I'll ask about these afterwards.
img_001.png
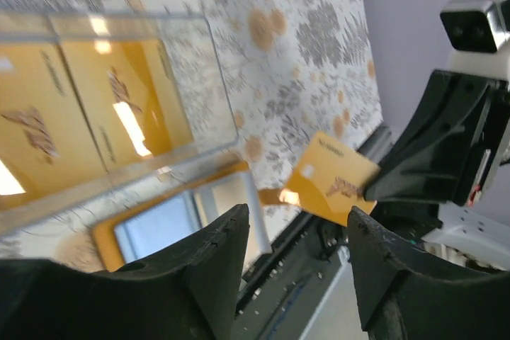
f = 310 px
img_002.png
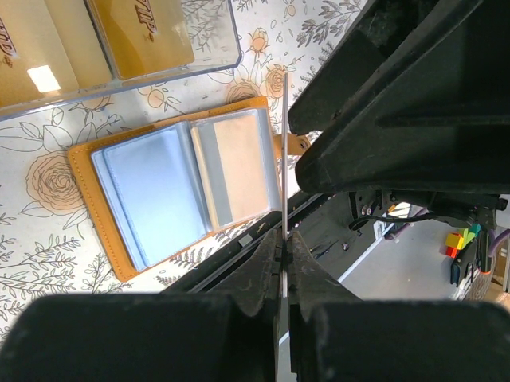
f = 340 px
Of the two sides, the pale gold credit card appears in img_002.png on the left.
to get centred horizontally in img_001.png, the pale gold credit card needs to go left.
